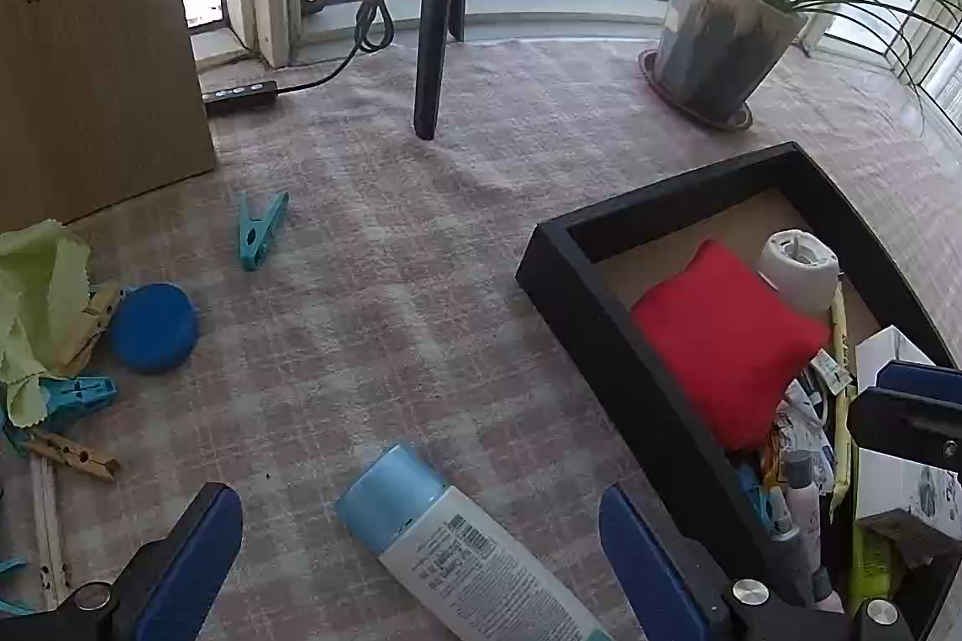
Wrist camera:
Length of the light-blue cap in mm? Leave out the unit.
43
How far is the tray from me, looking through this camera in mm? Leave out the unit.
242
camera to the green cloth distance pls
In mm, please. Leave out the unit.
212
need width of the light-blue cap
In mm, please. Leave out the unit.
30
Which is at less depth: the blue lid or the light-blue cap?
light-blue cap
